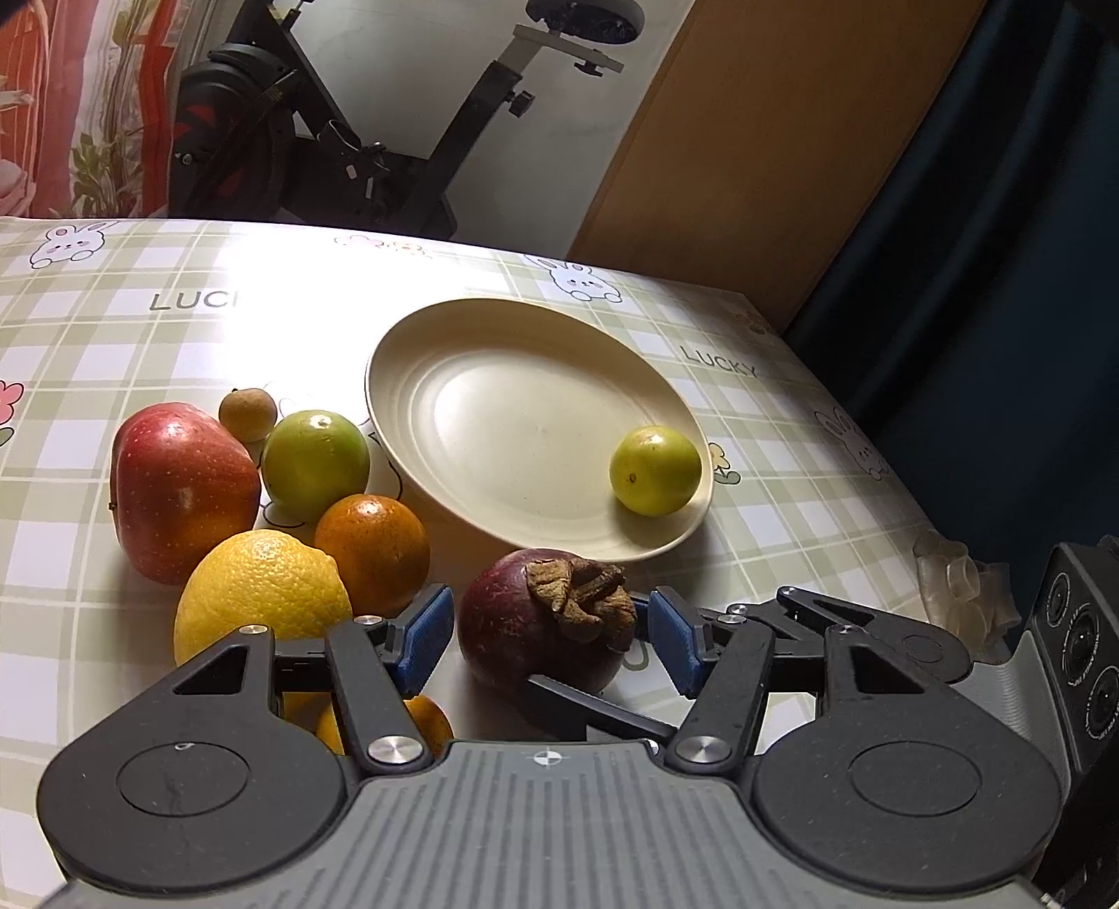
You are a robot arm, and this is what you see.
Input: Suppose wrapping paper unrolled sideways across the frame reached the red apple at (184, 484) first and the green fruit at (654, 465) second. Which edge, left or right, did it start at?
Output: left
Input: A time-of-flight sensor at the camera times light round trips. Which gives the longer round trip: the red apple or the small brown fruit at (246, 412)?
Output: the small brown fruit
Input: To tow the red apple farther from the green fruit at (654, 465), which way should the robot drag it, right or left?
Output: left
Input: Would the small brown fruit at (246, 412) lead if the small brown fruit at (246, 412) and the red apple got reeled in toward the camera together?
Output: no
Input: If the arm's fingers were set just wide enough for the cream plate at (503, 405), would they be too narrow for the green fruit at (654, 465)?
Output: no
